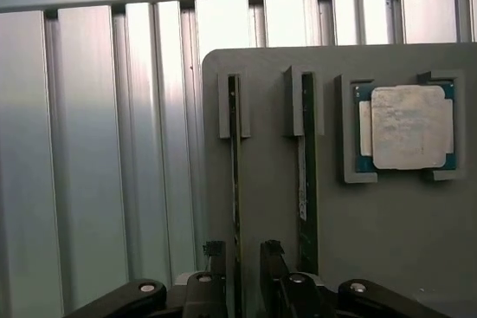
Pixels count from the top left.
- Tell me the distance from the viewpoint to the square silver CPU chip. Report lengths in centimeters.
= 17.4
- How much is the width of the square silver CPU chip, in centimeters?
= 4.2
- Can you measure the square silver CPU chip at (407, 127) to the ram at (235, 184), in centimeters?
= 9.3
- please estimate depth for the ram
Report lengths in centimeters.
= 17.8
